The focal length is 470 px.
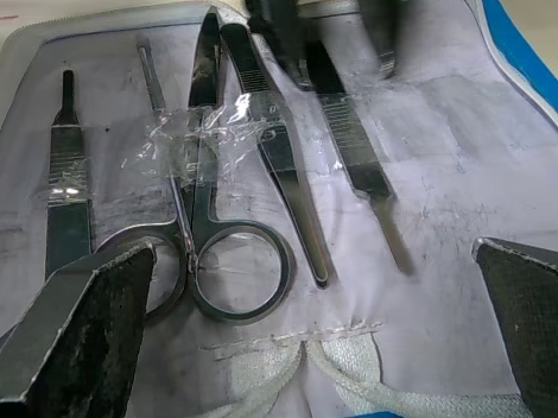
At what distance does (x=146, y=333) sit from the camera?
9.7 cm

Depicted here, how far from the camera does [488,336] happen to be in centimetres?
9.1

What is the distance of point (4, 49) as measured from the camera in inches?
7.21

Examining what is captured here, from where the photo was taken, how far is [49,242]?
0.370 feet

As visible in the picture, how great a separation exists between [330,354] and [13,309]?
0.072 meters

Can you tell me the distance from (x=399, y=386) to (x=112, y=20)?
0.171 metres

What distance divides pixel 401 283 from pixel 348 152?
43 millimetres

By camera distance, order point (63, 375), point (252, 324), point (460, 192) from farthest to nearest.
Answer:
1. point (460, 192)
2. point (252, 324)
3. point (63, 375)

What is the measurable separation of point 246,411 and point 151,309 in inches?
1.27

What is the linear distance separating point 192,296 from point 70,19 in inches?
5.85

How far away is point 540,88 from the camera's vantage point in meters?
0.143

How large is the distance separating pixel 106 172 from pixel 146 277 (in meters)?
0.047

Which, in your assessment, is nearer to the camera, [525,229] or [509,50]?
[525,229]

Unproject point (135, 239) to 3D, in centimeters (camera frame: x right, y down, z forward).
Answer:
(-3.5, 0.7, 11.2)

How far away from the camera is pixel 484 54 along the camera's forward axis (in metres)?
0.158

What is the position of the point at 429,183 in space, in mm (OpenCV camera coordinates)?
(38, -6, 120)

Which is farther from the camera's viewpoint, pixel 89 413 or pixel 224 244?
pixel 224 244

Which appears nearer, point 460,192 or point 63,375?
point 63,375

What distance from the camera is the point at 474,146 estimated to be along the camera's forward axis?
0.127 meters

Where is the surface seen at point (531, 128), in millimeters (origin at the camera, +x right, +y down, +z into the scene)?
(70, -22, 130)

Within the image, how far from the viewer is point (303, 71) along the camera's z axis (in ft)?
0.502

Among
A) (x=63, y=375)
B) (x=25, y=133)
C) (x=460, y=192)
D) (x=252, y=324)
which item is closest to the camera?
(x=63, y=375)

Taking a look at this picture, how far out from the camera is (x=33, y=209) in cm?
12.1
